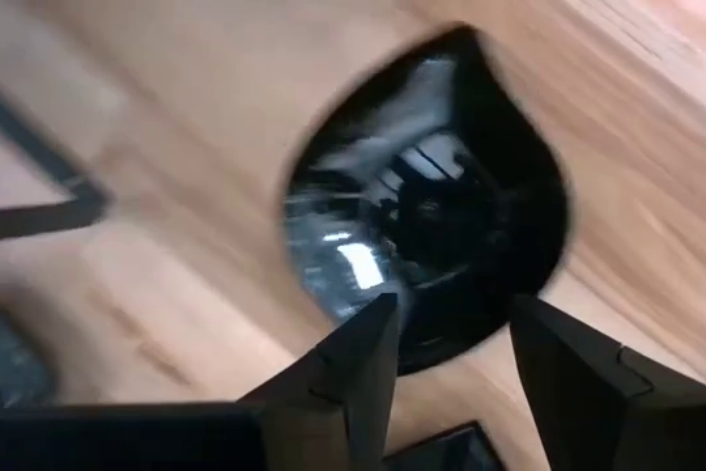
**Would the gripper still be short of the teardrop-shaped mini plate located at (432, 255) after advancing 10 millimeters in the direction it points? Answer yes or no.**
Yes.

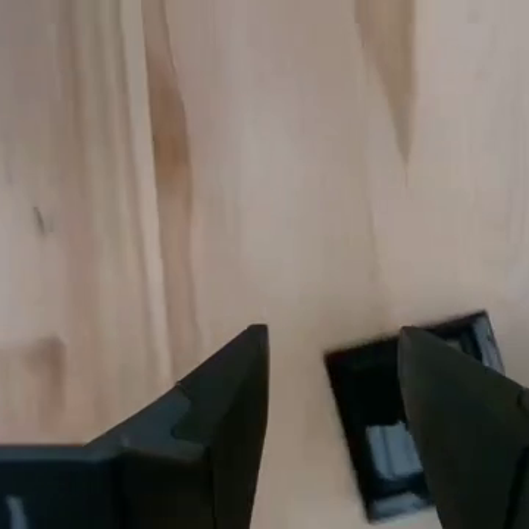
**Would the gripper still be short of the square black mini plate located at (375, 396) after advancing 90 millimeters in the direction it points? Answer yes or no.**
No.

